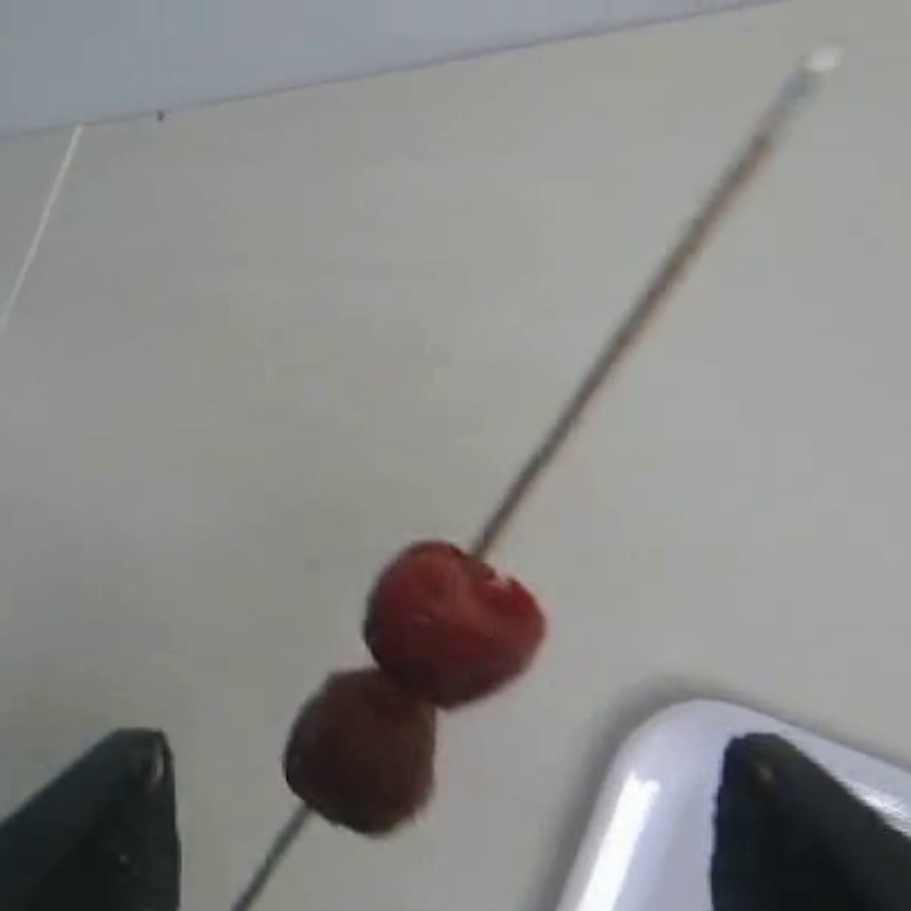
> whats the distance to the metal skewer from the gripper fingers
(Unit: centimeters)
31.5 cm
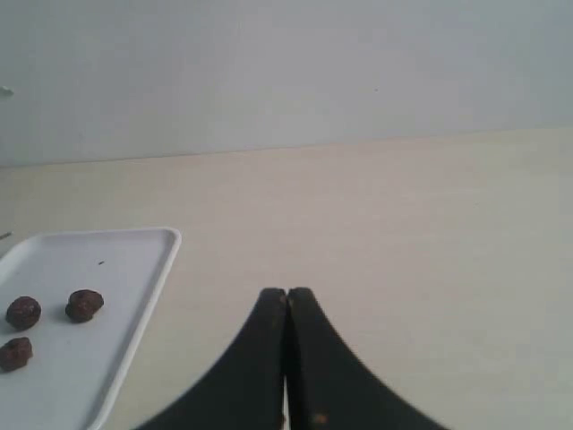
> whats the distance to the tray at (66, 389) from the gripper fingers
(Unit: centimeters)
29.6 cm
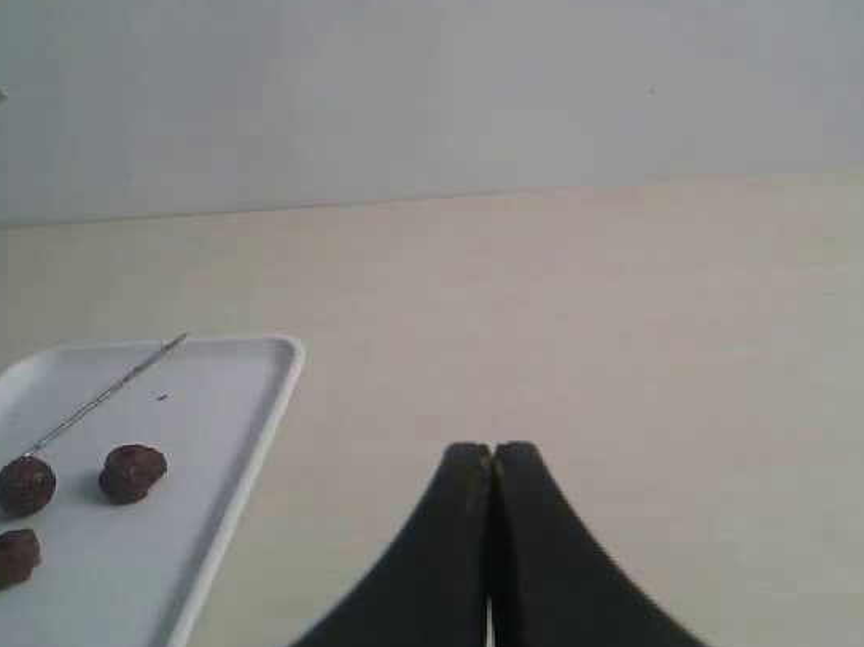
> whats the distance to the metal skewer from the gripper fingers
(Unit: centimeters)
42.9 cm
